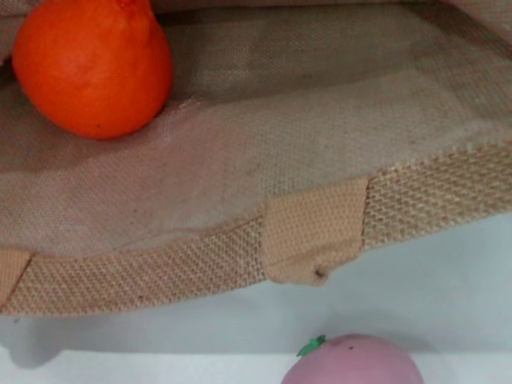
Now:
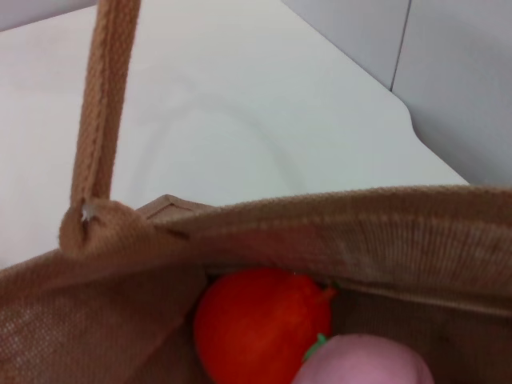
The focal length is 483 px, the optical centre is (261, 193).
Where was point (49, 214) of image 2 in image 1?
out of view
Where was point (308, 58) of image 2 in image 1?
out of view
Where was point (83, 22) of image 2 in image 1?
out of view
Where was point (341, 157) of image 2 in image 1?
out of view
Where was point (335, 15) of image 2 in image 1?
out of view
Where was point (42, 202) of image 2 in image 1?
out of view
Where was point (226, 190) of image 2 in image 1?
out of view
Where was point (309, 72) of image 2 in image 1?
out of view
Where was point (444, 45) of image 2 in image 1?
out of view
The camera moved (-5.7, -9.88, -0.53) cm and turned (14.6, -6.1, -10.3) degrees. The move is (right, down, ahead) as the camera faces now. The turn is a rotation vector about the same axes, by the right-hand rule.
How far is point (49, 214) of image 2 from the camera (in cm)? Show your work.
In image 1: out of view, so can't triangulate
Estimated depth ≈ 41.7 cm
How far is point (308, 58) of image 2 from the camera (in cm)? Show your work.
In image 1: out of view, so can't triangulate
Estimated depth ≈ 56.2 cm
